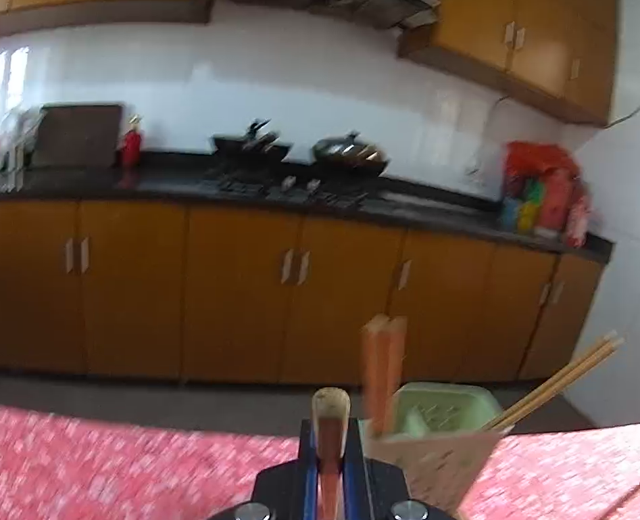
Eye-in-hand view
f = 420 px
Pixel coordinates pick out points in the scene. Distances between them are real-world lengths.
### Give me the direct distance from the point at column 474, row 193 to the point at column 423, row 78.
67.5 cm

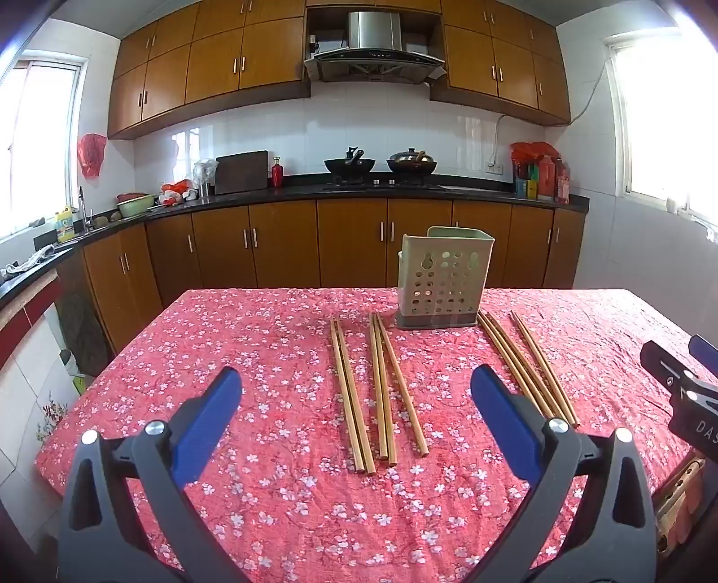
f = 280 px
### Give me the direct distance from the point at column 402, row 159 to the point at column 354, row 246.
64.0 cm

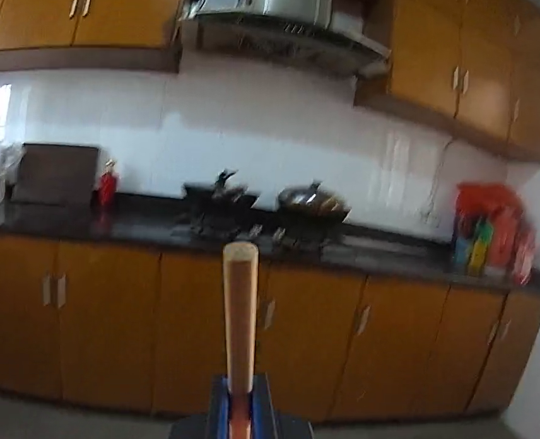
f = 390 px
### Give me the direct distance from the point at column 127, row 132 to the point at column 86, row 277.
81.3 cm

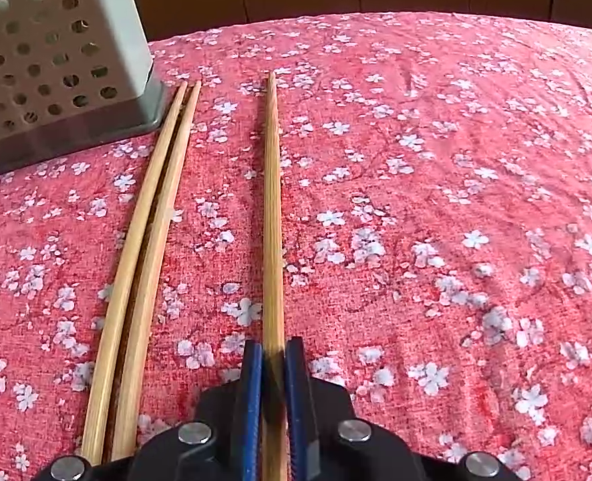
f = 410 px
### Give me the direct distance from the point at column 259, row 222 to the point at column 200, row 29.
130.2 cm

